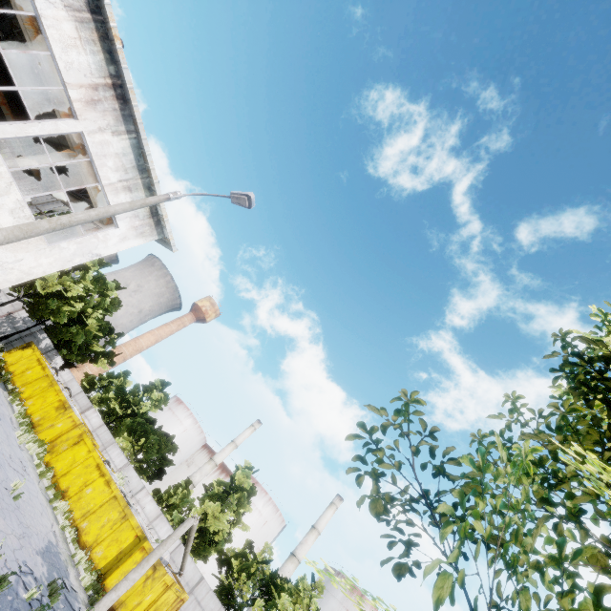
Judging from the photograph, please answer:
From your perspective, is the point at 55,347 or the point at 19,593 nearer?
the point at 19,593

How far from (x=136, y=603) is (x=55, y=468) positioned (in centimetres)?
1023

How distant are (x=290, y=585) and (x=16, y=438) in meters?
20.7

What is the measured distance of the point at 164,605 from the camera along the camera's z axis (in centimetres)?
1648

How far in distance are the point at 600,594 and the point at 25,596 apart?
14207mm

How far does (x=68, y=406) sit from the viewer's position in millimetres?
23312

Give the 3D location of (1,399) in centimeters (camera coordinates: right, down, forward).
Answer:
(-1984, 614, 1994)

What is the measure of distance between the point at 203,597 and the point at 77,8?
30486 mm

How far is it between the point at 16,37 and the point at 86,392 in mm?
36621

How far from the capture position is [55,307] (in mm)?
26094

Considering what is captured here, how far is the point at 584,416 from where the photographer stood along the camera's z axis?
523cm

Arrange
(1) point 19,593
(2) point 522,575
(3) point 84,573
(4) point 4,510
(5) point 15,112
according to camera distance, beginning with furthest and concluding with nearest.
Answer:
(5) point 15,112, (3) point 84,573, (4) point 4,510, (1) point 19,593, (2) point 522,575

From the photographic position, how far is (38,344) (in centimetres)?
3316

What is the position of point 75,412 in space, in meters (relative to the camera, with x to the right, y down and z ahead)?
(-18.81, 8.80, 25.03)

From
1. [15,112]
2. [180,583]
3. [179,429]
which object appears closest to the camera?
[180,583]

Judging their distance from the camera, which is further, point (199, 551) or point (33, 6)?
point (199, 551)

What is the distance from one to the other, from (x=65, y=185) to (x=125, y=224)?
34.2ft

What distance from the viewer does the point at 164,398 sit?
37.2m

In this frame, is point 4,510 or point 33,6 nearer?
point 33,6

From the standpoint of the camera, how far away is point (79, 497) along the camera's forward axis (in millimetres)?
18234

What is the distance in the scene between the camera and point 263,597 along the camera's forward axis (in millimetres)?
24109

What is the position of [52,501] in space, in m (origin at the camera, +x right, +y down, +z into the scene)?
(-13.56, 10.50, 16.34)

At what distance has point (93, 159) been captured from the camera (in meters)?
11.9
